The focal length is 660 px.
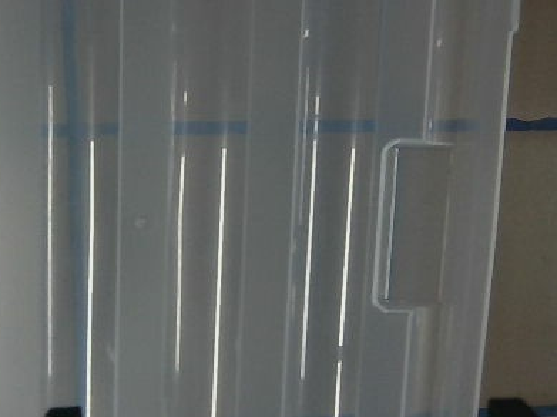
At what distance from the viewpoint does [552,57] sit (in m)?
0.52

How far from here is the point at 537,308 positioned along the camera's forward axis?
0.56m

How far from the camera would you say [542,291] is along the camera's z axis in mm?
559

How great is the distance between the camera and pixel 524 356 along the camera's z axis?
0.57m

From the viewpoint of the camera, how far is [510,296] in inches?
21.92

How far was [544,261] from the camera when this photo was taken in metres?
0.55

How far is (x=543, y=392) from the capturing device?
0.58 m
